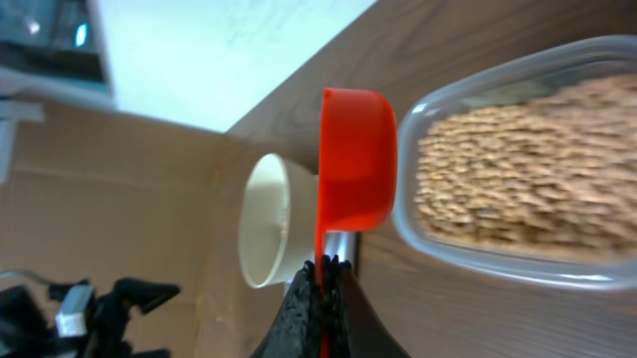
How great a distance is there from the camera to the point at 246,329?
26.95 inches

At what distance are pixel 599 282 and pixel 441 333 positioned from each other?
0.166 meters

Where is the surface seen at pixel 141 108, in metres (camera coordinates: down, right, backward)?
(-0.218, -0.553, -1.024)

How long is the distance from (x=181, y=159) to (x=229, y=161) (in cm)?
19.7

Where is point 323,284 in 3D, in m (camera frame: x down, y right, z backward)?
(0.029, 0.002, -0.086)

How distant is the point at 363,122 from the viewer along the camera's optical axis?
105 millimetres

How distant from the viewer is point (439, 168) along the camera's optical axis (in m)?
0.241

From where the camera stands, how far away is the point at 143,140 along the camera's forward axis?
42.26 inches

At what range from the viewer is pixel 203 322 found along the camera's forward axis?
1.032 metres

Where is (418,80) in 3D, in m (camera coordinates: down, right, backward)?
(-0.106, 0.112, -0.350)

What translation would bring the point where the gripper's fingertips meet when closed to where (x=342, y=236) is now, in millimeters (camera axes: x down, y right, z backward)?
(36, 33, -295)

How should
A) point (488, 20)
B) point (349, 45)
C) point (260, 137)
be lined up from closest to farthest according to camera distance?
1. point (488, 20)
2. point (349, 45)
3. point (260, 137)

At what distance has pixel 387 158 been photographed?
104 mm

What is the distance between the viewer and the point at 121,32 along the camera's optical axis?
59.9cm

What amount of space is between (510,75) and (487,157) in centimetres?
5.4

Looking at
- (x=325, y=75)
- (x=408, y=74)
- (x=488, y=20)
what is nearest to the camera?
(x=488, y=20)

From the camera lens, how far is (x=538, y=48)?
243mm

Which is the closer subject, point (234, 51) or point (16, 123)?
point (234, 51)

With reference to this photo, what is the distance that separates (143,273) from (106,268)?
0.109 m

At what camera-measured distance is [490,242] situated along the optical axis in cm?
19.8

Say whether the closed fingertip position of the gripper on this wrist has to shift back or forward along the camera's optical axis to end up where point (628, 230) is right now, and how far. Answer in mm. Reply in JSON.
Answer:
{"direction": "forward", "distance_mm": 47}

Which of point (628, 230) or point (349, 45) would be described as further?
point (349, 45)

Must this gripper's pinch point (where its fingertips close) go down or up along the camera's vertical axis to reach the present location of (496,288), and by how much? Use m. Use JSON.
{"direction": "down", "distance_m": 0.050}

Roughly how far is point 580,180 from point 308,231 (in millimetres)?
251

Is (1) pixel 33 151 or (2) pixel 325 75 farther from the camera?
(1) pixel 33 151

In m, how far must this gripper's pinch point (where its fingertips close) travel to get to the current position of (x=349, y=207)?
0.028

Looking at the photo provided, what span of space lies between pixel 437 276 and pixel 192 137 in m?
1.033
